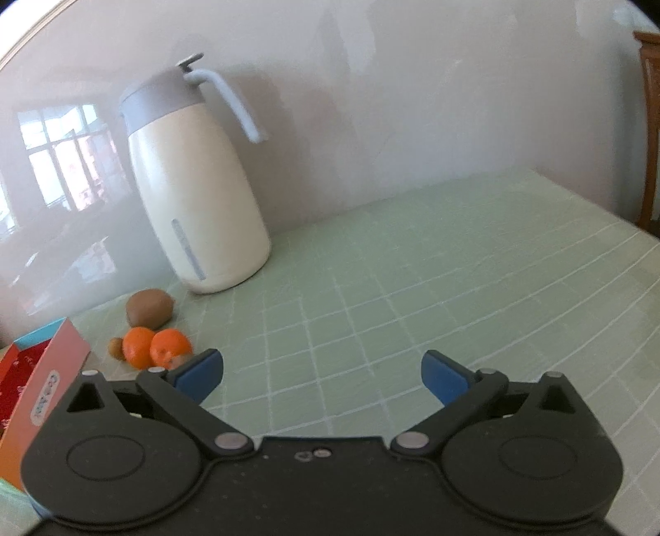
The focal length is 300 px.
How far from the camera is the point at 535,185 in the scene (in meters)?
0.365

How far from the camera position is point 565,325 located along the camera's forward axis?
172mm

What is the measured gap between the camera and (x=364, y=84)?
0.361m

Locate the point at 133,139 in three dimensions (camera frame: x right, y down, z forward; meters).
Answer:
(-0.205, -0.153, 0.262)

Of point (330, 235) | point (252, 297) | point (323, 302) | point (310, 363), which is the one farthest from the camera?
point (330, 235)

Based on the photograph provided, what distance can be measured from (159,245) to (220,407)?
32.7 cm

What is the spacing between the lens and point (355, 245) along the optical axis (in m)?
0.349

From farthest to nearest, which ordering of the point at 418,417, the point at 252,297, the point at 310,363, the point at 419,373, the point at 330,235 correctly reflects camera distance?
the point at 330,235 → the point at 252,297 → the point at 310,363 → the point at 419,373 → the point at 418,417

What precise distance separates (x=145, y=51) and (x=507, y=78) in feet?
1.845

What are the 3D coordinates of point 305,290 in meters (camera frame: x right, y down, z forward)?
(-0.017, 0.009, 0.302)

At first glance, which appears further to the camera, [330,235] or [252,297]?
[330,235]

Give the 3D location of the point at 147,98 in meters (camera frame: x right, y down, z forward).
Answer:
(-0.179, -0.186, 0.236)

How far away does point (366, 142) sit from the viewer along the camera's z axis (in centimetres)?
40.4

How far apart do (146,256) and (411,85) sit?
18.98 inches

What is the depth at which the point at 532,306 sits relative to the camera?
199mm

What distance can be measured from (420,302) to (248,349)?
14.8cm

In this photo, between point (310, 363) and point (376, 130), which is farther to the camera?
point (376, 130)

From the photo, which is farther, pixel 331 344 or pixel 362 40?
pixel 362 40

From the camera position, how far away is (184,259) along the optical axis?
31.6 cm

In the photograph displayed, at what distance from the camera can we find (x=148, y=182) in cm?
28.0

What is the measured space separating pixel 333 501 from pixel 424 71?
487mm

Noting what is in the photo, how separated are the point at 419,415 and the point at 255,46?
443mm

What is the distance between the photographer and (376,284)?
0.280 meters
